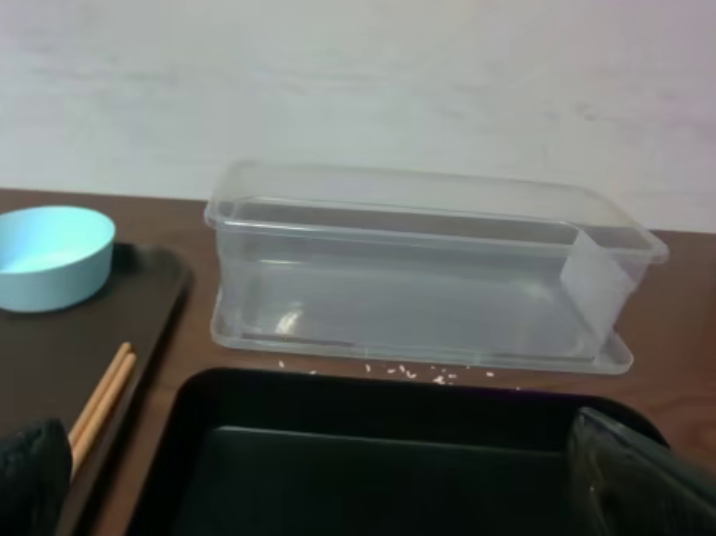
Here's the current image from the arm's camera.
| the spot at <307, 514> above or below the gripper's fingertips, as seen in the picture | below |
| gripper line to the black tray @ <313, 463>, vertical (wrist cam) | 15.1 cm down |
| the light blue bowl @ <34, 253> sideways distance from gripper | 24.1 cm to the left |
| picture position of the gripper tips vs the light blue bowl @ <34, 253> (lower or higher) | lower |
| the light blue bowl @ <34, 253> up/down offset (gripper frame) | 9.5 cm down |
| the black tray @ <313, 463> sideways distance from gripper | 0.3 cm to the right |
